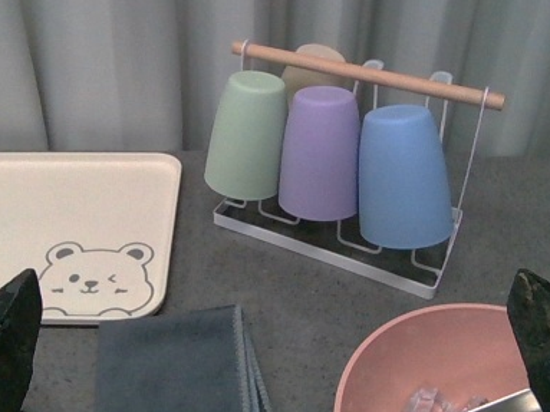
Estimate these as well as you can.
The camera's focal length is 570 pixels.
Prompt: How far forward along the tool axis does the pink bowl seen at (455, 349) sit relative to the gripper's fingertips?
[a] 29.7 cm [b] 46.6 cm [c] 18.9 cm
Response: c

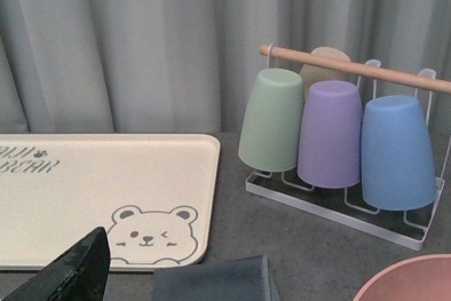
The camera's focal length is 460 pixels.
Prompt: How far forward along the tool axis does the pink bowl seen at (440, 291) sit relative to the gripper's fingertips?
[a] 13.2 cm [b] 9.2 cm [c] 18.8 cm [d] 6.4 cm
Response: c

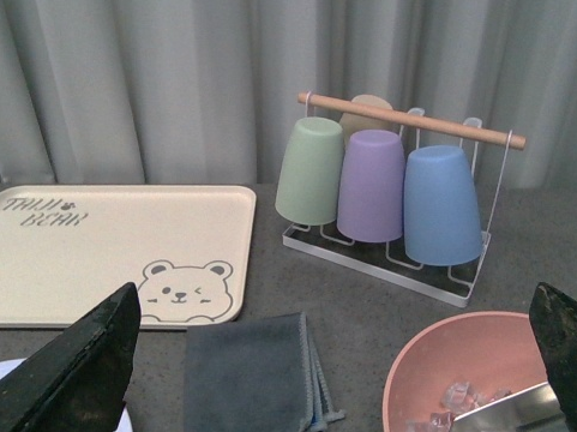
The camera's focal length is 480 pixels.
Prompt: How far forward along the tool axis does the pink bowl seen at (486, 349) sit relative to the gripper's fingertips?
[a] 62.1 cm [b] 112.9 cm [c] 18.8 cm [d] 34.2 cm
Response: c

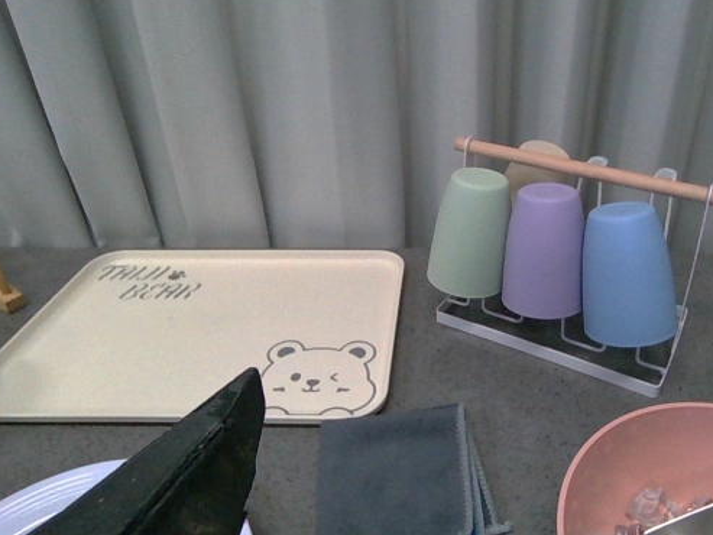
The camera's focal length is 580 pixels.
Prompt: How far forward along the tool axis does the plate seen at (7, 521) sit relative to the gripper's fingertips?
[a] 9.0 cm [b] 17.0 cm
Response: b

